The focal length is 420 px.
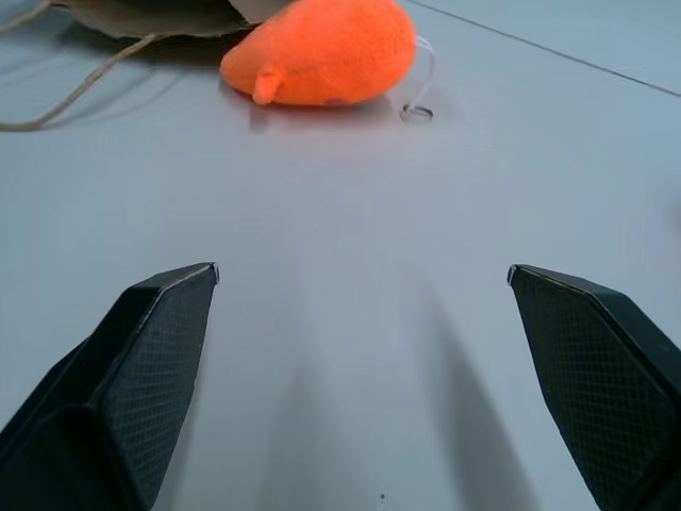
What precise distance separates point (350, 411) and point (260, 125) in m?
0.152

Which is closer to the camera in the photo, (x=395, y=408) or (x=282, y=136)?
(x=395, y=408)

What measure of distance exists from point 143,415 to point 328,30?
17.8 cm

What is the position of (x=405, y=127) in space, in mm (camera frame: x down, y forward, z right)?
(-67, 221, 37)

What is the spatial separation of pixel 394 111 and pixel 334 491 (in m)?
0.189

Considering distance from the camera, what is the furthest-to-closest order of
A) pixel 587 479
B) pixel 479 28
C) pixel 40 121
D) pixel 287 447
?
1. pixel 479 28
2. pixel 40 121
3. pixel 287 447
4. pixel 587 479

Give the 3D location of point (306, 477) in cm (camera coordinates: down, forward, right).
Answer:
(5.7, 10.7, -0.7)

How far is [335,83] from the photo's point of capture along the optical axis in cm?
19.9

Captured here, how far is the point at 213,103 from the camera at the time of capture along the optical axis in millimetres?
224

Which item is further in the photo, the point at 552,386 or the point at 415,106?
the point at 415,106

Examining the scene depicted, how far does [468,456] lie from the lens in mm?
111

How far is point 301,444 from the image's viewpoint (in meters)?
0.112

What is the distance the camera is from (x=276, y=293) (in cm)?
14.2

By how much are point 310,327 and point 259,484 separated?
0.047 metres

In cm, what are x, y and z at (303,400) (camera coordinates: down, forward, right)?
(4.2, 12.0, -0.9)

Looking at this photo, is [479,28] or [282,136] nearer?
[282,136]

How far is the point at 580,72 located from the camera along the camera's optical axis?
0.279m

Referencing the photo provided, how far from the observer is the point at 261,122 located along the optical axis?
0.710 feet

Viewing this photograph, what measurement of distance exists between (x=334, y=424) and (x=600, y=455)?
2.64 inches

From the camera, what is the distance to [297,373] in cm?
12.5

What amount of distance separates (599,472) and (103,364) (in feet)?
0.257

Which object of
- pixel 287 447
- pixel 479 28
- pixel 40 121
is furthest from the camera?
pixel 479 28

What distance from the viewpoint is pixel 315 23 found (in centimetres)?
18.9
